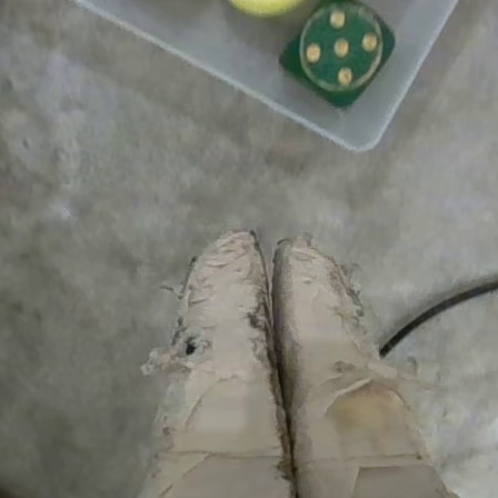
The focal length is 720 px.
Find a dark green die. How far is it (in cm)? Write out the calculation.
Position in the image: (338, 51)
Edge pixels: (311, 87), (369, 9)
Span in the image = √((369 - 311)² + (87 - 9)²) = 97 px
Real span ≈ 5.0 cm
Distance = focal length · real span / span in the image = 720 · 5.0 / 97 = 37.1 cm
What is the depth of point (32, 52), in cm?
44.4
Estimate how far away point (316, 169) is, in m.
0.455
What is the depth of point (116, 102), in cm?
45.0
